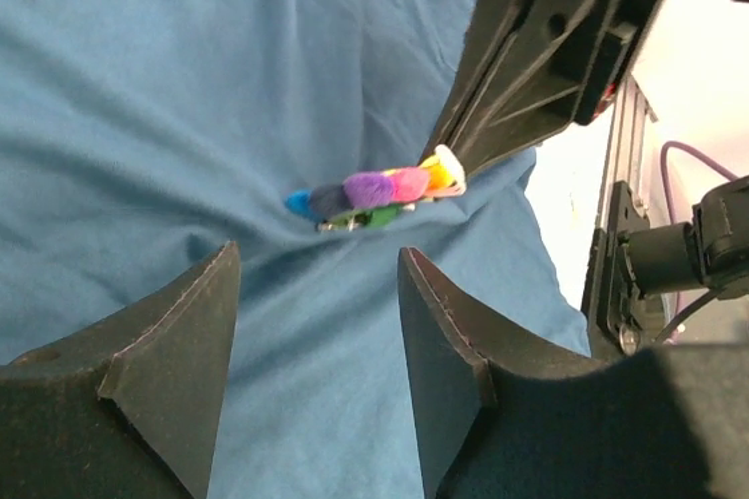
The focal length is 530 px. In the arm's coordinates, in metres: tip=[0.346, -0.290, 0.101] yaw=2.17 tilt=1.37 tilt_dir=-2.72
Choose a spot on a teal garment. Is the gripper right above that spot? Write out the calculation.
Teal garment: pixel (157, 50)
Where the gripper would land: (196, 305)
Error right in the picture ≈ -0.033 m
Error up in the picture ≈ 0.102 m
Picture right, in the arm's axes = (cos(yaw), sin(yaw)) = (cos(2.17), sin(2.17)) = (-0.564, 0.826)
Picture up, in the arm's axes = (-sin(yaw), cos(yaw)) = (-0.826, -0.564)
Move = error right × picture right + error up × picture up = -0.033 × (-0.564, 0.826) + 0.102 × (-0.826, -0.564) = (-0.066, -0.085) m
Goal = tip + move = (0.346, -0.290) + (-0.066, -0.085) = (0.280, -0.375) m
Length of the move = √((-0.066)² + (-0.085)²) = 0.108 m
Lined up (within 0.02 m)? 0.108 ≥ 0.02, so no
